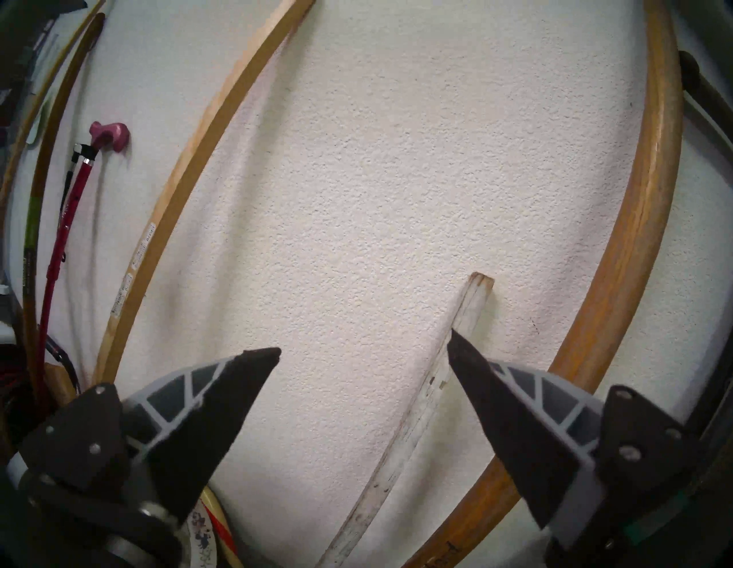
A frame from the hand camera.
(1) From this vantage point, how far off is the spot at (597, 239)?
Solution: Around 218mm
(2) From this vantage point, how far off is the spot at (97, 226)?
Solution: Around 383mm
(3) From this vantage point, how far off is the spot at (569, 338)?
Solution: Around 172mm
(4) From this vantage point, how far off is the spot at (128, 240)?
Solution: Around 362mm
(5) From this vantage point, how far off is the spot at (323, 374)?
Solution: Around 304mm
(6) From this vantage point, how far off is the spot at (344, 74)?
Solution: Around 257mm
